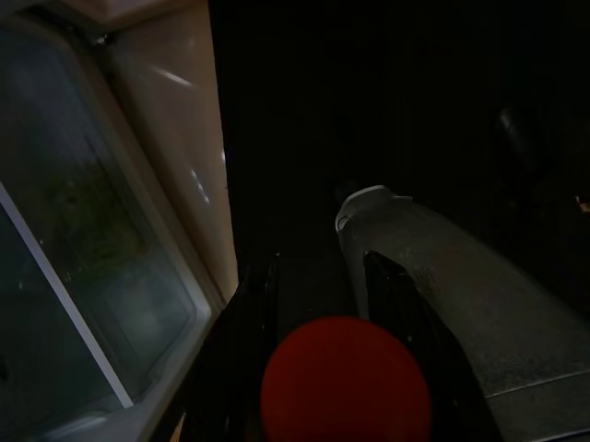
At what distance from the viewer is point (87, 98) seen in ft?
1.83

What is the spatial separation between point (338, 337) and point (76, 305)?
0.44 metres

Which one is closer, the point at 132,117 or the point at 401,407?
the point at 401,407

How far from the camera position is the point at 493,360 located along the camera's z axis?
0.10 metres

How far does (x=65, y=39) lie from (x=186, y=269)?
1.301 ft

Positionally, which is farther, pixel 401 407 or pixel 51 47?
pixel 51 47

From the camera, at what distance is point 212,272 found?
68.1 cm

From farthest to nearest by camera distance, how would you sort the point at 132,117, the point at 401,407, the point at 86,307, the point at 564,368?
1. the point at 132,117
2. the point at 86,307
3. the point at 564,368
4. the point at 401,407

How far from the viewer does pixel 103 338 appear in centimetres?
43.4

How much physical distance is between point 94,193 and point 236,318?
1.722ft

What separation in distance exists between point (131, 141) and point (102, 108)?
0.215ft

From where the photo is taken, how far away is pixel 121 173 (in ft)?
1.90

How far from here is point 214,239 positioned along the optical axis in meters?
0.67

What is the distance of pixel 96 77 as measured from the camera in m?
0.59

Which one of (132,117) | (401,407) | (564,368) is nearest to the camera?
(401,407)

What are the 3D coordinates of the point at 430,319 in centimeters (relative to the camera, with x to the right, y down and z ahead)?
(2.8, 2.0, 7.7)

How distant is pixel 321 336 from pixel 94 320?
0.45m

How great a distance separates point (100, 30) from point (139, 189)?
0.25 m

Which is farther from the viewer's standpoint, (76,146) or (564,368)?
(76,146)

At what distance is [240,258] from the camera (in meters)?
0.67

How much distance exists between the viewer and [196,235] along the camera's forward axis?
671mm

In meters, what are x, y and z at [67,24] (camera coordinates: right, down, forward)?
(-0.327, -0.282, 0.524)

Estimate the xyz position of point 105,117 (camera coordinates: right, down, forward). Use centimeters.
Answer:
(-30.2, -16.5, 58.1)
